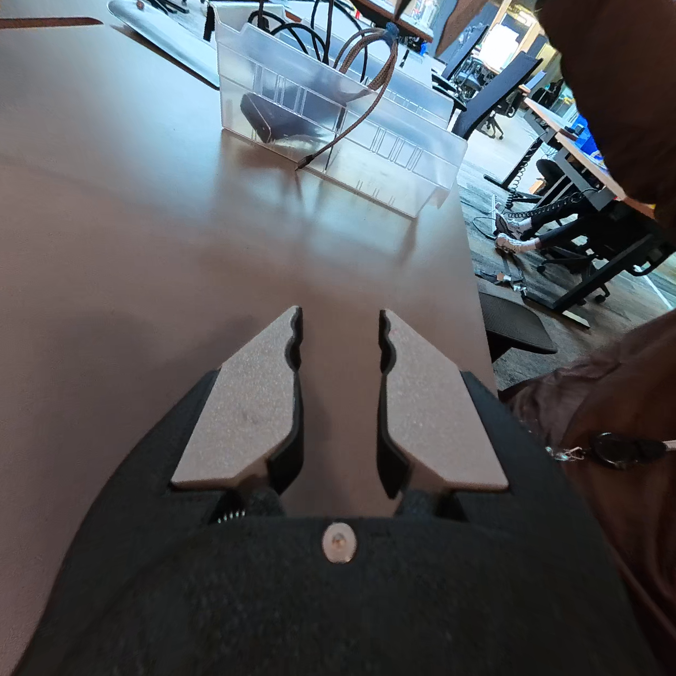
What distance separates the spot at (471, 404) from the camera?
8.1 centimeters

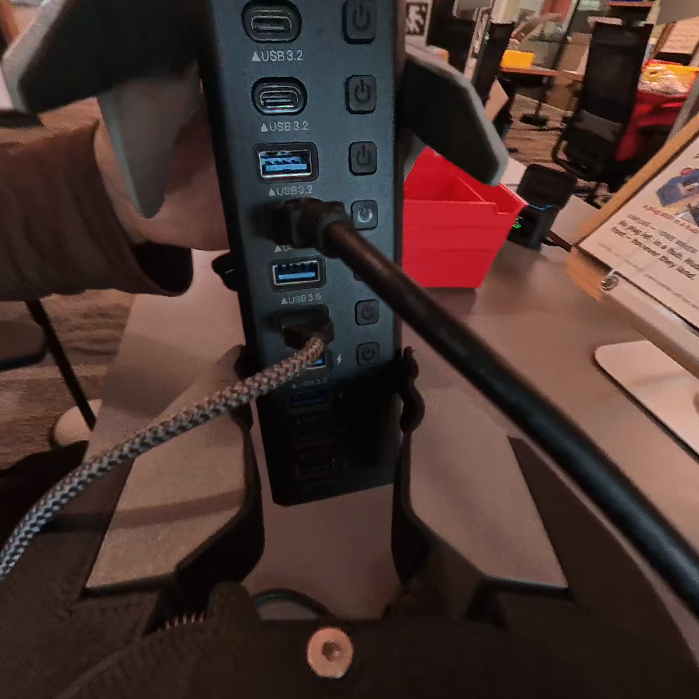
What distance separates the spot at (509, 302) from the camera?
47.3 centimeters

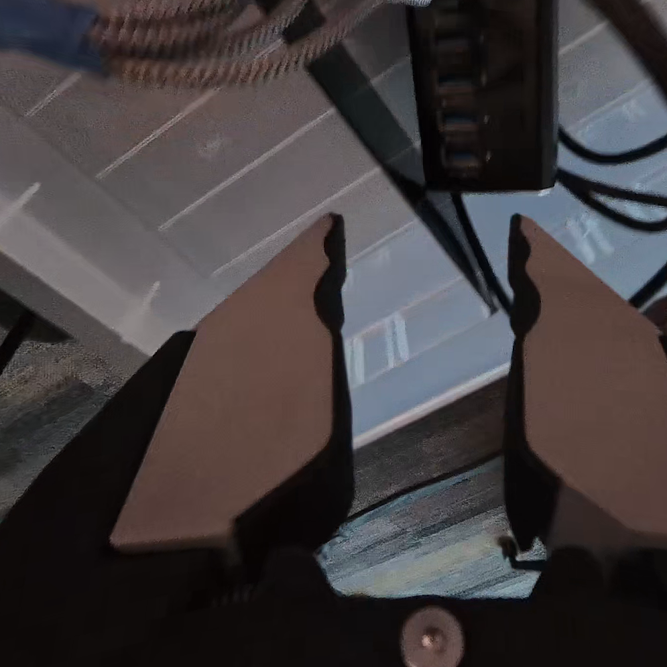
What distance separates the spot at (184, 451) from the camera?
7.9 centimeters

